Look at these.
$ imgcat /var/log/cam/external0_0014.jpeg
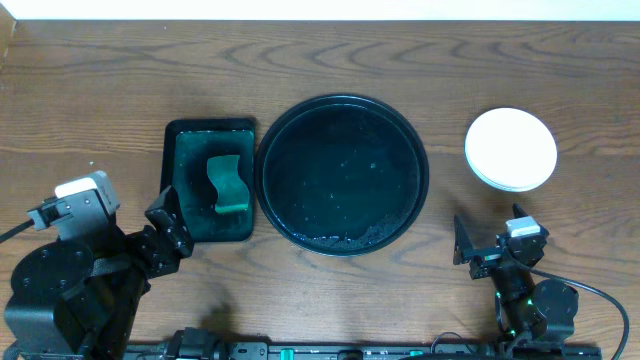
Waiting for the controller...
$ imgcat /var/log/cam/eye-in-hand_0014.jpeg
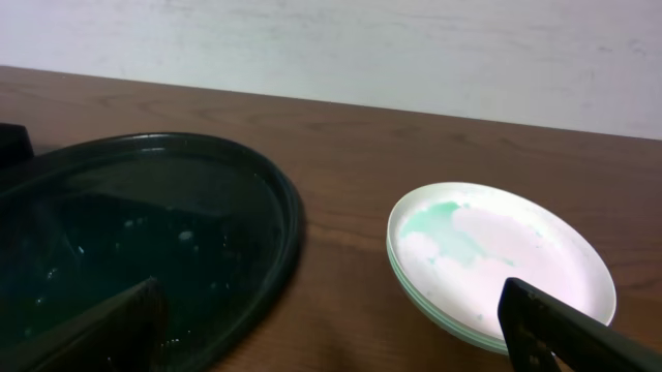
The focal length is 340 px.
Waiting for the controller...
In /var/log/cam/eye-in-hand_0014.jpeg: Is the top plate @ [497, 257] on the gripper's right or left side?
Right.
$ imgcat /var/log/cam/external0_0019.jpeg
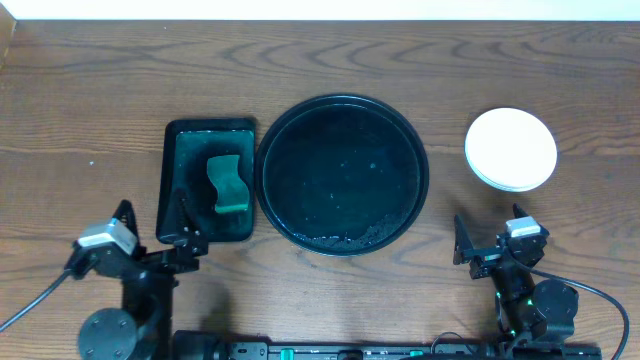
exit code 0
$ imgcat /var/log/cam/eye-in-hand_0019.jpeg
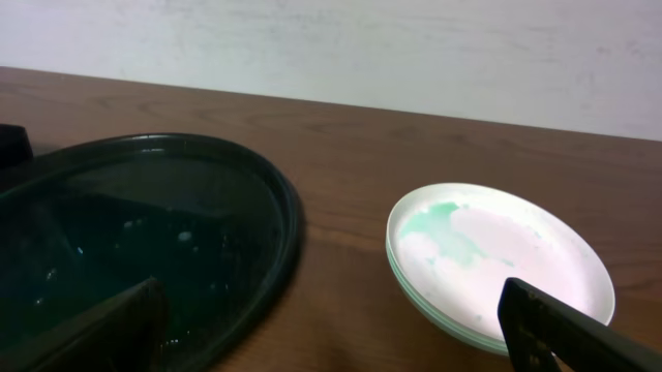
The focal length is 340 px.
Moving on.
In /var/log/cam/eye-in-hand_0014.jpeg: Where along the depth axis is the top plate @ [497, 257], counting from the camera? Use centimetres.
Roughly 31.4 centimeters.
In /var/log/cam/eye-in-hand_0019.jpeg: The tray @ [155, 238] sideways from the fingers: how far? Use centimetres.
For the tray @ [155, 238]: 16.9 centimeters to the left.
